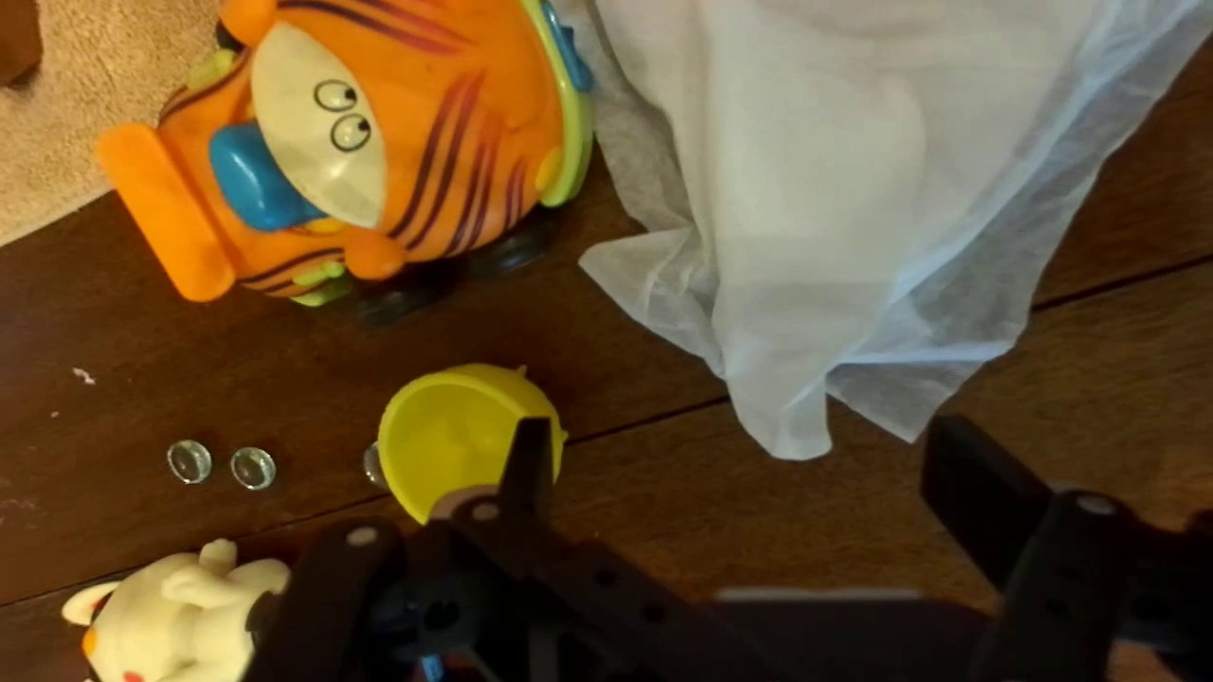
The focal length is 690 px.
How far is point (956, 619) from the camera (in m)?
0.092
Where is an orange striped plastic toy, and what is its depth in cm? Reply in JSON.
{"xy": [428, 124], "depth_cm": 16.5}
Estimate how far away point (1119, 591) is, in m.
0.088
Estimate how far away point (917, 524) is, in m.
0.223
